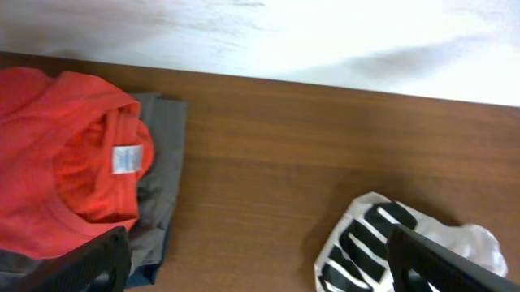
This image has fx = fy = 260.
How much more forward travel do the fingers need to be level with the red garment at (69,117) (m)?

0.241m in the pointing direction.

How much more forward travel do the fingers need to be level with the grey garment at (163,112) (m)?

0.316m in the pointing direction.

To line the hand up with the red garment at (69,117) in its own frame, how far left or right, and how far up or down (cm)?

Go 24.1cm to the left and 3.9cm down.

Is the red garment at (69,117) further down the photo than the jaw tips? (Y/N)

N.

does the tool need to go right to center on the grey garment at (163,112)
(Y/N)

N.

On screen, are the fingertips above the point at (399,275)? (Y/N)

Y.

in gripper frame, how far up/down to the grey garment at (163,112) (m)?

Go 0.059m down.

